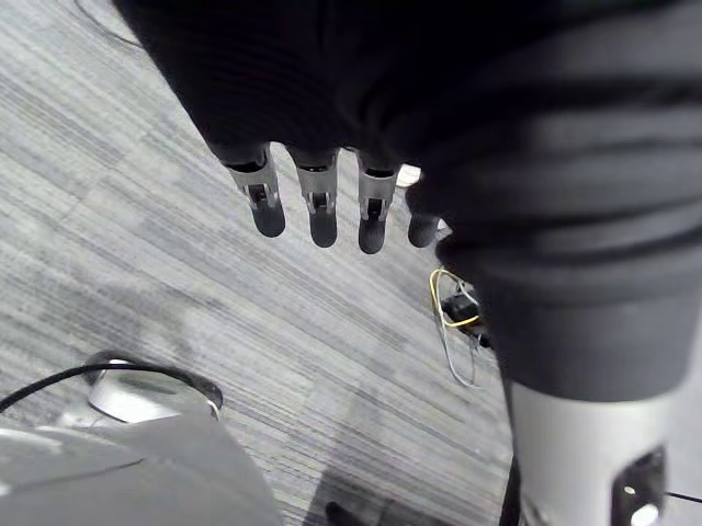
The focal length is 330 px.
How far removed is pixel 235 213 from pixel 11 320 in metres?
0.34

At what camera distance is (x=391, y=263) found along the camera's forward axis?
750 mm

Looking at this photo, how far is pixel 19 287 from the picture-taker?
43.7 cm

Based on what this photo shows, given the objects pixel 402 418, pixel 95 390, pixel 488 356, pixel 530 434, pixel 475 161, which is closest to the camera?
pixel 475 161

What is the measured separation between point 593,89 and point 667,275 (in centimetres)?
3.5

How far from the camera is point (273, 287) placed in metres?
0.61

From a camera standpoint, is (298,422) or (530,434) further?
(298,422)

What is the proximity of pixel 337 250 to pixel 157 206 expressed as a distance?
1.088ft

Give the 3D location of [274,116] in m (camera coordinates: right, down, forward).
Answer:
(-0.019, -0.035, 0.073)

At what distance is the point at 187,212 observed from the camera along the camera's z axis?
1.862 feet

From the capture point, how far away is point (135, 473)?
4.91 inches

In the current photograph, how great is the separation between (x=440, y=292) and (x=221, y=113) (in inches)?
29.34

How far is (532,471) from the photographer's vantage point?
7.8cm

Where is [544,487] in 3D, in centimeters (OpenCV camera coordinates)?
(4.3, 4.9, 7.6)

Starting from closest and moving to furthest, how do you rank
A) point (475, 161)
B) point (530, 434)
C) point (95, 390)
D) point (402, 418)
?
point (475, 161)
point (530, 434)
point (95, 390)
point (402, 418)

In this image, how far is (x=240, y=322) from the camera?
566mm

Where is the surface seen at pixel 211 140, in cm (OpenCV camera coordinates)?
(-4.2, -3.7, 9.1)

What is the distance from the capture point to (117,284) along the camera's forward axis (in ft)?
1.62

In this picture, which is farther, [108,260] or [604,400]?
[108,260]

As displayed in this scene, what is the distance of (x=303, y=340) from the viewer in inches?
24.08

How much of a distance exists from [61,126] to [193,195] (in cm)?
21.0

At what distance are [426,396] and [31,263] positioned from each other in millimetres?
711

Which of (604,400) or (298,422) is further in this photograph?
(298,422)
